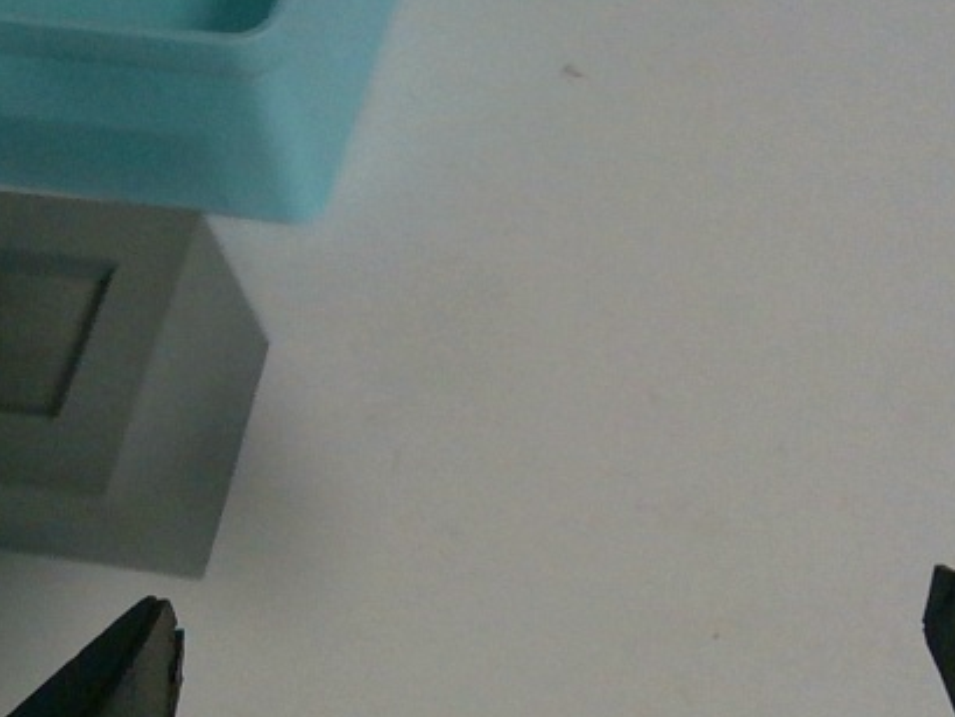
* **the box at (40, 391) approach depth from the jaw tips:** 0.149 m
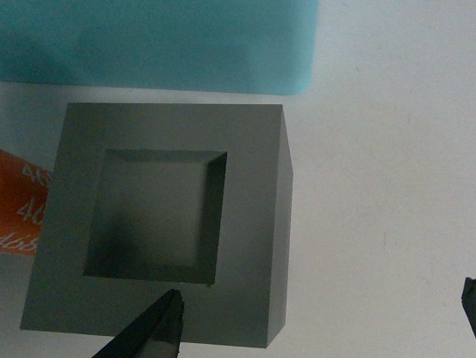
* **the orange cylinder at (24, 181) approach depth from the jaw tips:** 0.062 m
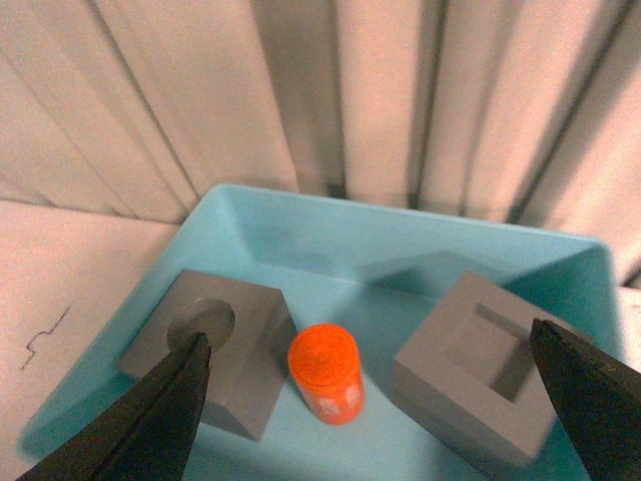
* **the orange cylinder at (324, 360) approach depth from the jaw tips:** 0.109 m
